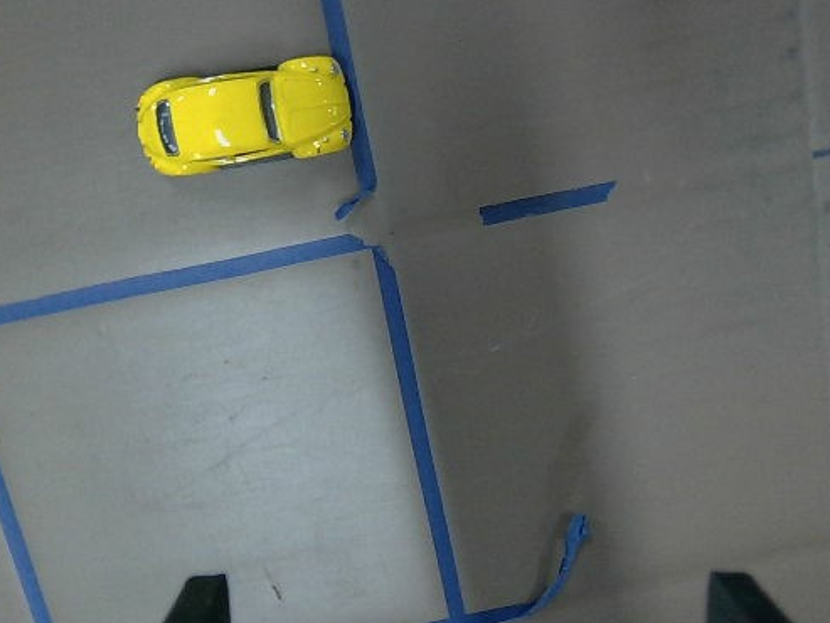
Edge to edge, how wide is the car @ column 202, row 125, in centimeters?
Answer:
It measures about 4.3 centimeters.
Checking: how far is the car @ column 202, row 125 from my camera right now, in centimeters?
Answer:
It's 37.6 centimeters away.
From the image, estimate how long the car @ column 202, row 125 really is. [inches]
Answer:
Somewhere around 4.2 inches.
